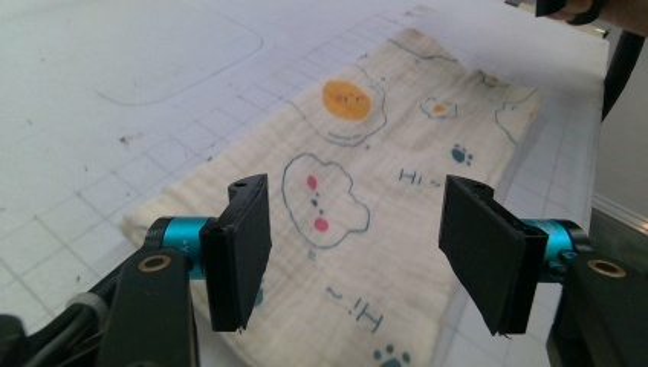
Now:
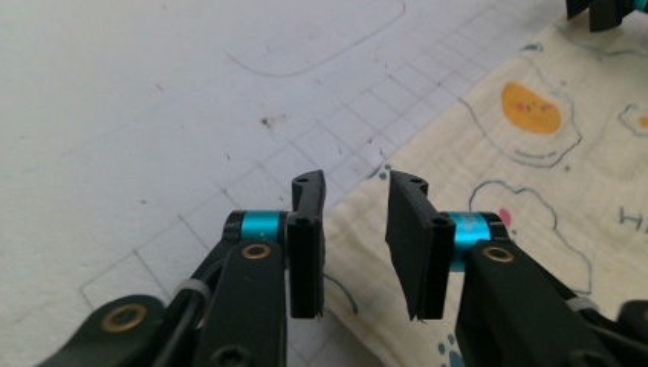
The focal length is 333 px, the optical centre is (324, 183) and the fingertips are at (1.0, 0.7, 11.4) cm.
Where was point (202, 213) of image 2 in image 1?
[56, 212]
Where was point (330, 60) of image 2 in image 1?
[189, 88]
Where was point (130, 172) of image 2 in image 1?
out of view
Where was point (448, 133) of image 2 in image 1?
[273, 120]
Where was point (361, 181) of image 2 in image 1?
[195, 167]
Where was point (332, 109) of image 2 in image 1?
[184, 125]
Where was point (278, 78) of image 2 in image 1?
[140, 106]
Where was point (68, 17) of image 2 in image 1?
out of view
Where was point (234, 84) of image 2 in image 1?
[100, 114]
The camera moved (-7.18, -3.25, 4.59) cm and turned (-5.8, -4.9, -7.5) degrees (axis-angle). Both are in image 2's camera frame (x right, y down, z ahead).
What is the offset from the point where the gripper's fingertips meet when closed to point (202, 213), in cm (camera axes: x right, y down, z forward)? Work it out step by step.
Match in image 1: (56, 212)
Lens distortion: small
With the camera's turn undone = (56, 212) rotated by (5.8, 4.9, 7.5) degrees = (100, 146)
Shift in x = 100 - 202 = -102 px
Pixels from centre = 100 - 324 = -224 px
Depth = (focal length * move right - pixels from centre * move ahead) / shift = (333 * (-7.18) - (-224) * 4.59) / (-102) = (-2390.94 - (-1028.16)) / (-102) = -1362.78 / (-102) = 13.4 cm
Right of the camera = (x - centre x) * depth / focal length = (202 - 324) * 13.4 / 333 = -4.9 cm
Down from the camera = (y - centre y) * depth / focal length = (213 - 183) * 13.4 / 333 = 1.2 cm
Offset = (right, down, depth) - fingertips = (-4.9, 1.2, 13.4) - (1.0, 0.7, 11.4) = (-5.9, 0.5, 2.0) cm
Between the fingers? no
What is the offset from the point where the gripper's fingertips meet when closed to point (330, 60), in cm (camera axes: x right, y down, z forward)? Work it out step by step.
Match in image 1: (189, 88)
Lens distortion: small
With the camera's turn undone = (189, 88) rotated by (5.8, 4.9, 7.5) degrees = (232, 38)
Shift in x = 232 - 330 = -98 px
Pixels from centre = 232 - 324 = -92 px
Depth = (focal length * move right - pixels from centre * move ahead) / shift = (333 * (-7.18) - (-92) * 4.59) / (-98) = (-2390.94 - (-422.28)) / (-98) = -1968.66 / (-98) = 20.1 cm
Right of the camera = (x - centre x) * depth / focal length = (330 - 324) * 20.1 / 333 = 0.4 cm
Down from the camera = (y - centre y) * depth / focal length = (60 - 183) * 20.1 / 333 = -7.4 cm
Offset = (right, down, depth) - fingertips = (0.4, -7.4, 20.1) - (1.0, 0.7, 11.4) = (-0.6, -8.1, 8.7) cm
Between the fingers? no
